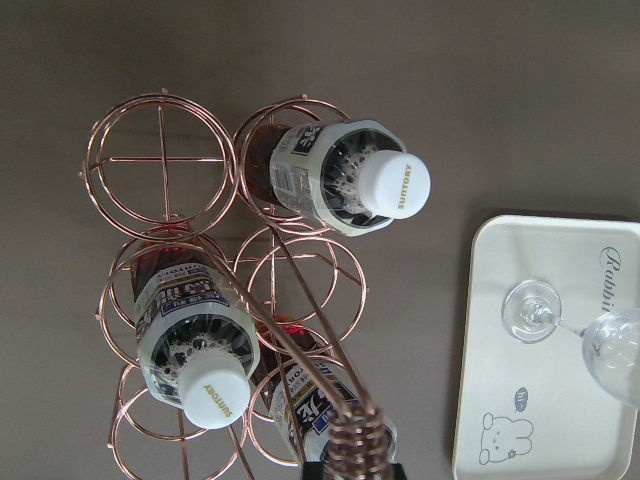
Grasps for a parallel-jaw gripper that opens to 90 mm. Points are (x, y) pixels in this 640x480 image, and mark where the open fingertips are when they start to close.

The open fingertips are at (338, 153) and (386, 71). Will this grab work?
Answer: No

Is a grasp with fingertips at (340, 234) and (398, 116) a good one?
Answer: Yes

